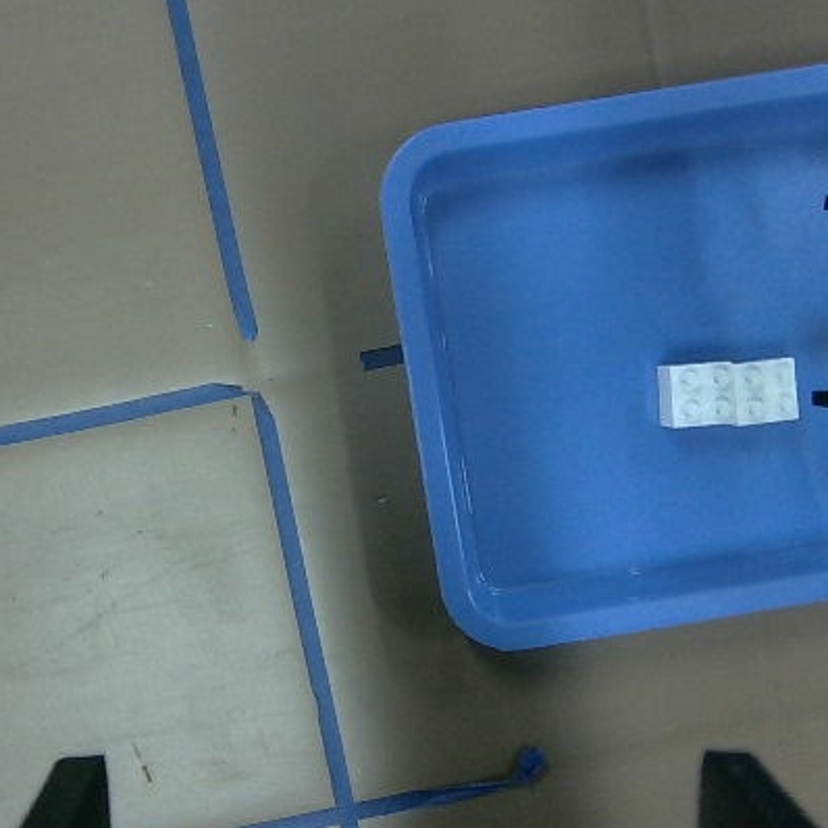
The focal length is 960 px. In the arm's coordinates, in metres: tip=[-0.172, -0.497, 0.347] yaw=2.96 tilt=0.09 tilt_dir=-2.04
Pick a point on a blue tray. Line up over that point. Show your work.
Blue tray: pixel (581, 246)
Spot straight below the gripper: (346, 509)
Offset right in the picture ≈ 0.126 m
Offset up in the picture ≈ 0.137 m
Picture right, in the arm's axes = (cos(yaw), sin(yaw)) = (cos(2.96), sin(2.96)) = (-0.984, 0.181)
Picture up, in the arm's axes = (-sin(yaw), cos(yaw)) = (-0.181, -0.984)
Move = offset right · picture right + offset up · picture up = 0.126 · (-0.984, 0.181) + 0.137 · (-0.181, -0.984) = (-0.149, -0.112) m
New position = tip + move = (-0.172, -0.497) + (-0.149, -0.112) = (-0.321, -0.609) m
Distance to move = √((-0.149)² + (-0.112)²) = 0.186 m
Already lined up (within 0.02 m)? 0.186 ≥ 0.02, so no
